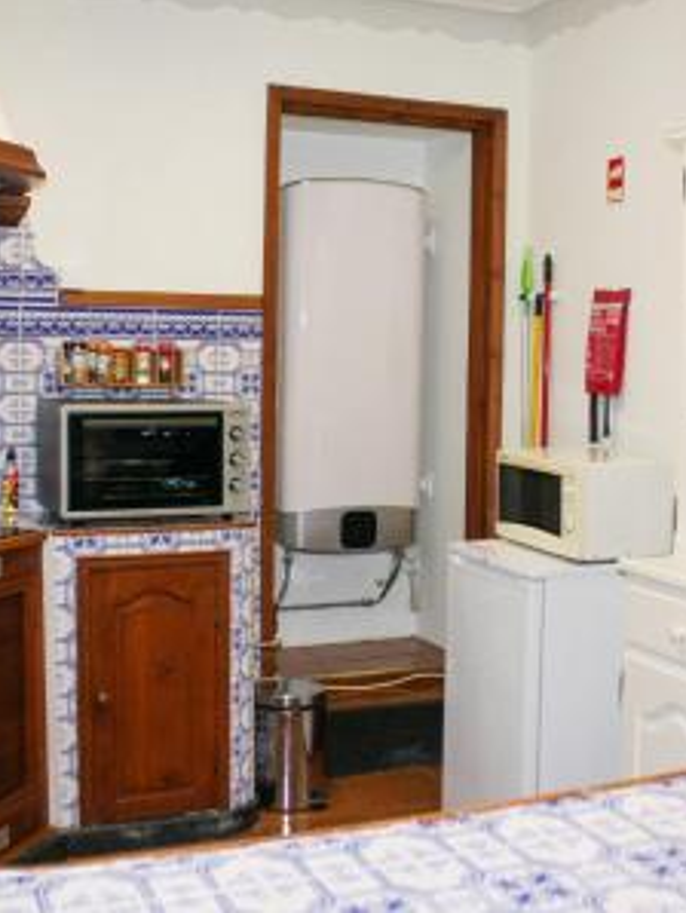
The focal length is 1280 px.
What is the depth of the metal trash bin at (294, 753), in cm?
370.9
